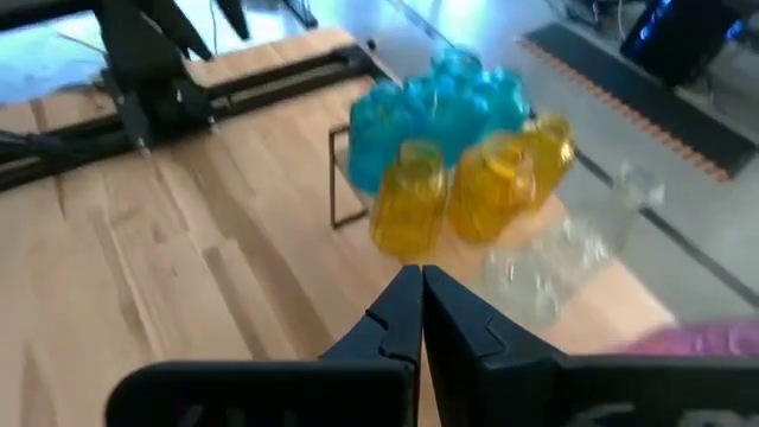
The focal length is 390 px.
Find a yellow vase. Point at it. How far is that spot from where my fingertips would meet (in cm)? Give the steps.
Where the fingertips would meet: at (423, 279), depth ~ 10.9 cm
Yellow vase: at (409, 203), depth ~ 31.4 cm
Ahead = object depth - fingertip depth = 31.4 - 10.9 = 20.5 cm
Right of the fingertips ~ 0.9 cm
Down from the fingertips ~ -2.7 cm
Straight-line distance = sqrt(ahead**2 + right**2 + down**2) = sqrt(20.5**2 + 0.9**2 + (-2.7)**2) = 20.7 cm
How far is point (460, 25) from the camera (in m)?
2.61
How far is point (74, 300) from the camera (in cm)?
44.7
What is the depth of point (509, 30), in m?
2.64
